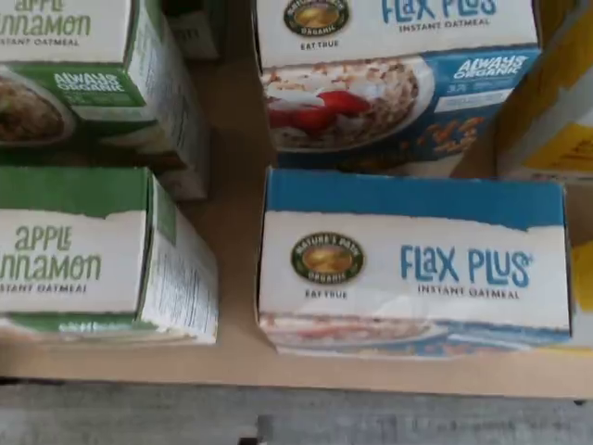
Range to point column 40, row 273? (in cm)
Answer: 22.4 cm
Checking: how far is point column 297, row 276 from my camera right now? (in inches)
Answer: 8.8 in
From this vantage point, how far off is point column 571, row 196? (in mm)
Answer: 439 mm
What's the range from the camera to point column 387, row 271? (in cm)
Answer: 22.2 cm
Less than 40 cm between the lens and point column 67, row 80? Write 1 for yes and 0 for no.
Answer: 1
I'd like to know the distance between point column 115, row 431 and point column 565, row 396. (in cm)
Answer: 36.4 cm
